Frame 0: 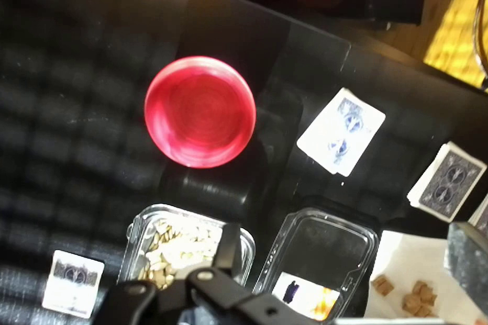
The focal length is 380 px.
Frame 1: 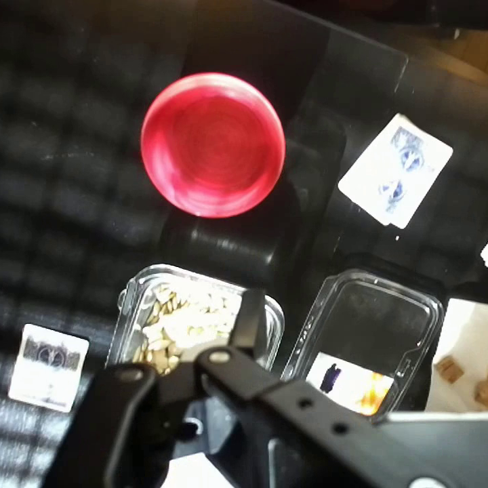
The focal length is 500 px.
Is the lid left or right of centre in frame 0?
Right.
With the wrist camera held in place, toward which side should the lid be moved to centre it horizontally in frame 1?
Left.
